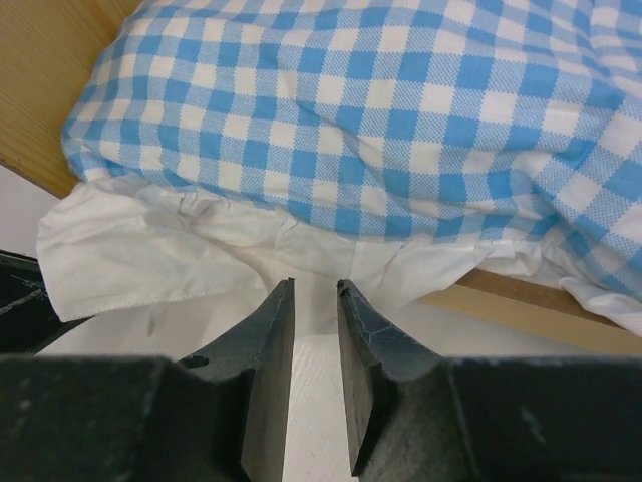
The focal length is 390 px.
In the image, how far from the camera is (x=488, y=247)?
0.606ft

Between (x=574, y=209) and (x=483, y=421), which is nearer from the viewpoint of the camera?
(x=483, y=421)

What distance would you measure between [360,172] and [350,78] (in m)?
0.04

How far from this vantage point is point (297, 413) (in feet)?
0.80

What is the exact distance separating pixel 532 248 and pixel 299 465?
7.07 inches

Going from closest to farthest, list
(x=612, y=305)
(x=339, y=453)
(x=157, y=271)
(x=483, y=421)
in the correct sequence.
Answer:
(x=483, y=421), (x=612, y=305), (x=157, y=271), (x=339, y=453)

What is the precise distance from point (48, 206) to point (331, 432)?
0.28 m

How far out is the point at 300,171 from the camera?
18.2cm

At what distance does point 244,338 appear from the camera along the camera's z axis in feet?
0.29

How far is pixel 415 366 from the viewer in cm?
7.1

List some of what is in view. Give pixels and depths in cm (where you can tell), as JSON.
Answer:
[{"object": "wooden side rail", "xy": [532, 301]}, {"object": "cushion", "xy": [381, 109], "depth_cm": 15.4}, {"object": "frill", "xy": [181, 241], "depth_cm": 19.7}]

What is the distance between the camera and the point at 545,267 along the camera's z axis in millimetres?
191

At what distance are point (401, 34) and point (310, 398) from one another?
0.671 feet

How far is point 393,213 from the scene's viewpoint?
0.598 ft

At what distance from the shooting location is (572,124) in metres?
0.14

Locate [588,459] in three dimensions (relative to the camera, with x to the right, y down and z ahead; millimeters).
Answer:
(20, 16, 28)

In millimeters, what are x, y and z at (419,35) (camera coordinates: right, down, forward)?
(38, -79, 149)

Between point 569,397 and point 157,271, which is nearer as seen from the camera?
point 569,397
